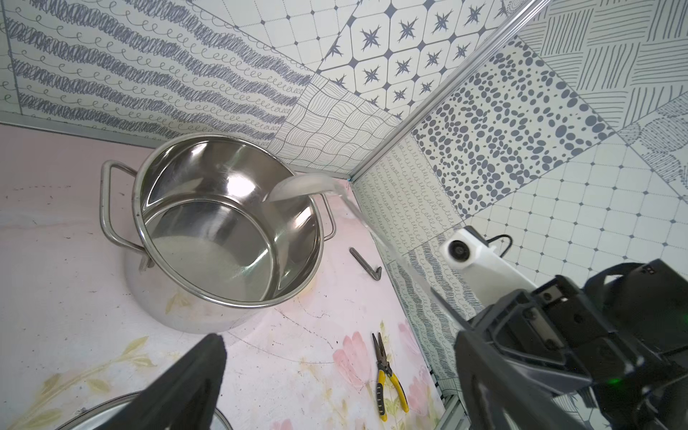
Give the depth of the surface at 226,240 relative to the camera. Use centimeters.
48.3 centimeters
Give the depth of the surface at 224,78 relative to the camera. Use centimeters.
46.2 centimeters
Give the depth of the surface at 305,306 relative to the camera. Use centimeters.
52.5 centimeters
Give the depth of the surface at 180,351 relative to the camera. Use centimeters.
35.4 centimeters
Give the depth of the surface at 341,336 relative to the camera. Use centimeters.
54.7 centimeters
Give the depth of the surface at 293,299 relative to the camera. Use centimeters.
51.6 centimeters
